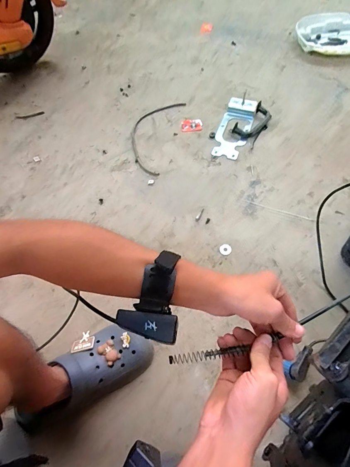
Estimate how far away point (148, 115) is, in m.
0.901
